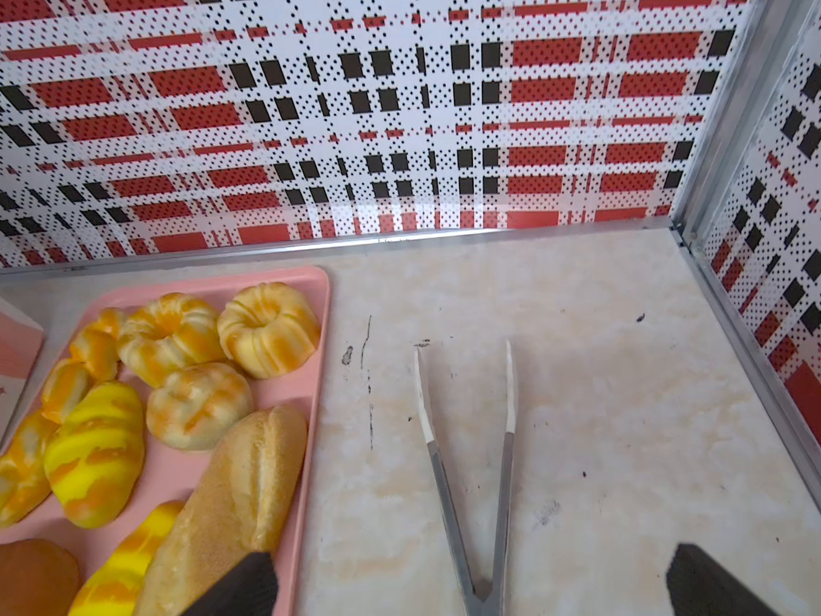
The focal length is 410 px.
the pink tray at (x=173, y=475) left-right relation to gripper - Left.
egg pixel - Not found.
